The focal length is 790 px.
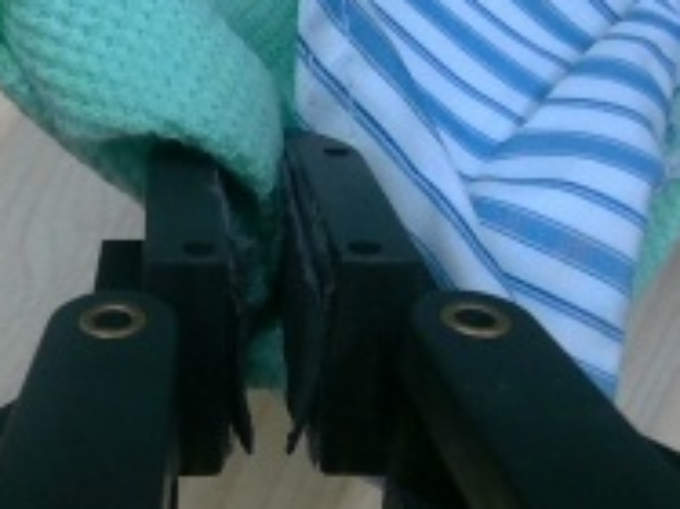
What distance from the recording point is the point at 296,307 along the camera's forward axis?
0.298ft

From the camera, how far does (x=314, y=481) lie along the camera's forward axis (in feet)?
0.605

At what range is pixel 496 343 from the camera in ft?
0.238

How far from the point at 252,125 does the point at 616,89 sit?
5.3cm

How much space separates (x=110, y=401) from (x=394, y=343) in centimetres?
3.0

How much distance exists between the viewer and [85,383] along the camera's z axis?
0.207ft

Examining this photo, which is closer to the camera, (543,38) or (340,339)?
(340,339)

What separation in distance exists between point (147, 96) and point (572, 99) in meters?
0.060

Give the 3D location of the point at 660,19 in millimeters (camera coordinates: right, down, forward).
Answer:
(46, -35, 125)

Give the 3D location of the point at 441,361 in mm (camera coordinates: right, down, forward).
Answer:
(8, 9, 69)

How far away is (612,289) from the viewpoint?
4.05 inches

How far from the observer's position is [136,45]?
0.088 m

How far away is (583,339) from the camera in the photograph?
0.102 m

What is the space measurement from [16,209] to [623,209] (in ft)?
0.507

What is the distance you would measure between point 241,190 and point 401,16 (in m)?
0.041

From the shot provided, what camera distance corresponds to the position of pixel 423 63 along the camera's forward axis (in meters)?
0.117

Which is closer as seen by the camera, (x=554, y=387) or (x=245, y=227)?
(x=554, y=387)

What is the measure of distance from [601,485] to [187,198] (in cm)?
5.0

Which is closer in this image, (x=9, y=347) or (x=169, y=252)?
(x=169, y=252)

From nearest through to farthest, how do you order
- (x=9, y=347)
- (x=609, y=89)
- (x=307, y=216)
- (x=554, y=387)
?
(x=554, y=387)
(x=307, y=216)
(x=609, y=89)
(x=9, y=347)

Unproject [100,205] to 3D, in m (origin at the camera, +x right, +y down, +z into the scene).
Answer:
(-0.064, -0.013, 0.205)

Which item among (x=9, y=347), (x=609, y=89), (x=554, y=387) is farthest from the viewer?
(x=9, y=347)

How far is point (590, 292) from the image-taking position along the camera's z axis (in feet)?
0.336
